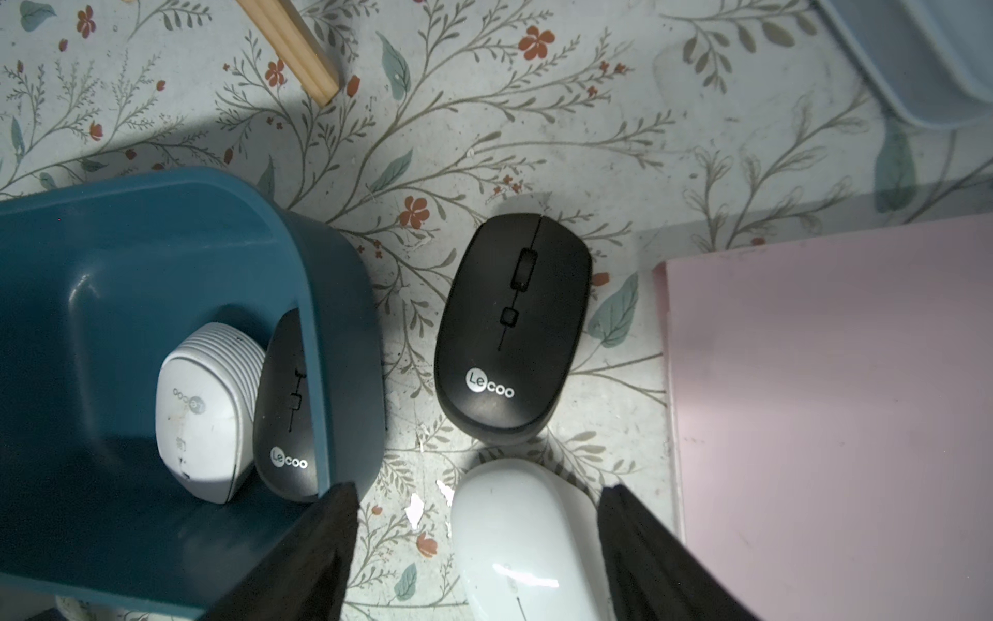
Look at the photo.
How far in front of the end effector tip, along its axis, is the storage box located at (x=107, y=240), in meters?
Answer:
Around 0.13 meters.
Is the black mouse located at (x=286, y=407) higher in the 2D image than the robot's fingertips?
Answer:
Yes.
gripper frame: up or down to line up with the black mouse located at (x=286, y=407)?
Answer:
Down.
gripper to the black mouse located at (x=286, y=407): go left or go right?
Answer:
Left.
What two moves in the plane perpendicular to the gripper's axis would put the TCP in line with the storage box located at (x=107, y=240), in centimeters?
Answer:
Left: 21 centimeters, up: 3 centimeters.
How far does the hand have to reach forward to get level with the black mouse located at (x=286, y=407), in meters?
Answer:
Around 0.07 meters.
